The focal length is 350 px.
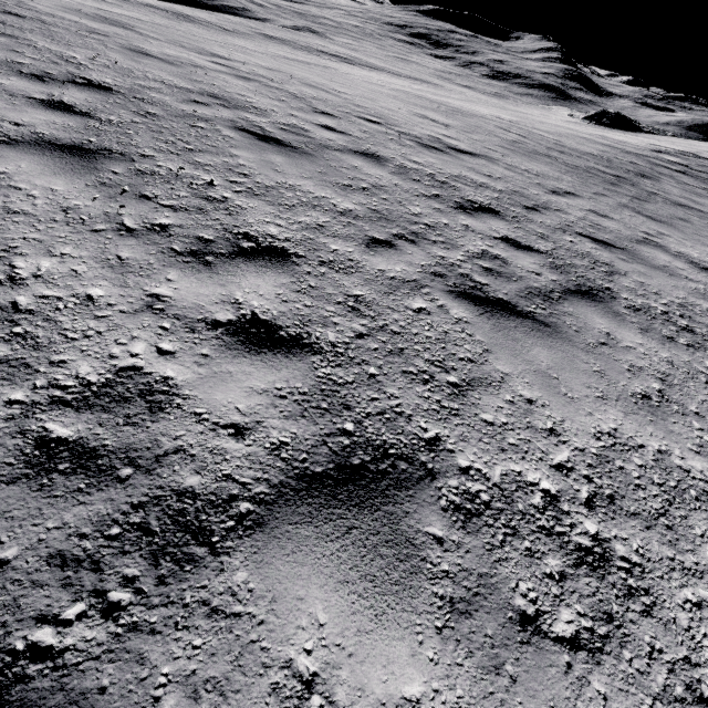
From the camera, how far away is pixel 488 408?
2.53m

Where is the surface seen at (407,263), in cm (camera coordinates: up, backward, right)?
(94, -370, 56)

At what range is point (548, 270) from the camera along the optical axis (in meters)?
4.62

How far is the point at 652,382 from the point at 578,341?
741mm

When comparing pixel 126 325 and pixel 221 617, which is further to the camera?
pixel 126 325

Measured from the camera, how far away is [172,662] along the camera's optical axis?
4.02 feet

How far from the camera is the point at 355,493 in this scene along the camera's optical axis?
1.83 metres

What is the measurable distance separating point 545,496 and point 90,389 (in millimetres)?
2623

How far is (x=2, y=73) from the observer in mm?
4203

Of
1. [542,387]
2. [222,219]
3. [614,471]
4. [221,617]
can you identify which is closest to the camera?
[221,617]

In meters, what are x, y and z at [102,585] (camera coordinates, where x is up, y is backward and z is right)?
(-0.86, -1.31, -0.93)

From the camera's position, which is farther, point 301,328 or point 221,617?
point 301,328

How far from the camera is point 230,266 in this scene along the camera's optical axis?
2861mm

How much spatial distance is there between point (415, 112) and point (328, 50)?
47711mm

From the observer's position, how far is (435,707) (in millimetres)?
1335

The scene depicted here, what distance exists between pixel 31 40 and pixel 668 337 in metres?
9.83

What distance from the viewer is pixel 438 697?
4.45 ft

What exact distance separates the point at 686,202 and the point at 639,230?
683cm

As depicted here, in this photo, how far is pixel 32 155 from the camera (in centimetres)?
319

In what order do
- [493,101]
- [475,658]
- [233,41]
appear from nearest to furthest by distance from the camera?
[475,658] → [233,41] → [493,101]

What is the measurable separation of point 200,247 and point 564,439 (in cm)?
317

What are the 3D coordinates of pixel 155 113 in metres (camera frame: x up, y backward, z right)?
(3.17, -4.67, -2.62)

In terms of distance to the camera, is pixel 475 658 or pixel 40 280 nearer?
pixel 475 658
